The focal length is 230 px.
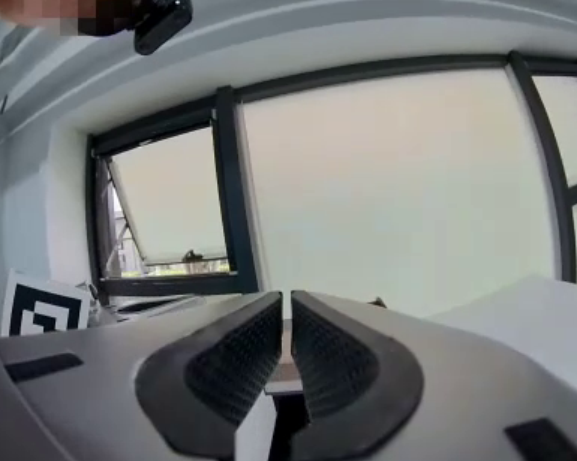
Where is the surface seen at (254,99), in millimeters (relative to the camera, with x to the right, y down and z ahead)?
(-170, -638, 977)

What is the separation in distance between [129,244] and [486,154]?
212.8 centimetres

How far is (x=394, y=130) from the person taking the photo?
92.8cm

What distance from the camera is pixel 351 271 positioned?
994mm

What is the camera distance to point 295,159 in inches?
38.89

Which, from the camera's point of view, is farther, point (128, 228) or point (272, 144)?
point (128, 228)

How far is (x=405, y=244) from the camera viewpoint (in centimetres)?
96.0

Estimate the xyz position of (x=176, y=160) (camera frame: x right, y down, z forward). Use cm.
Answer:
(-61.0, -35.8, 109.6)

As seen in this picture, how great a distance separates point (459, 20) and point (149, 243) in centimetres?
203.7

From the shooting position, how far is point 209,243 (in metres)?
1.246

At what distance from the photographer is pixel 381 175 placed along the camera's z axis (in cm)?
95.1

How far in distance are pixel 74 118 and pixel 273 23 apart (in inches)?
44.19

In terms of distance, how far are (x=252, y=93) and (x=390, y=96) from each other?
0.680 m

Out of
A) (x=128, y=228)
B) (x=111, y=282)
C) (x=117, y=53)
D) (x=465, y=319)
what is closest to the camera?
(x=465, y=319)

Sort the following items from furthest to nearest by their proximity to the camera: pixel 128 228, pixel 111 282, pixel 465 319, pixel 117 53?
1. pixel 128 228
2. pixel 111 282
3. pixel 117 53
4. pixel 465 319

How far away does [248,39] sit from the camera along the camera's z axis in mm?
635

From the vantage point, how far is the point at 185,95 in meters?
0.907

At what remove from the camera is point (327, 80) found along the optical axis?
0.909 meters

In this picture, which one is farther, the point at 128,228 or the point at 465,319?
the point at 128,228

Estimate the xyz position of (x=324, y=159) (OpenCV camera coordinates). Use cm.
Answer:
(16.5, -31.6, 97.4)

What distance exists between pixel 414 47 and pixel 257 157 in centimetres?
92.9

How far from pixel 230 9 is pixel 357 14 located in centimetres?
52.8

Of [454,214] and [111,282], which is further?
[111,282]
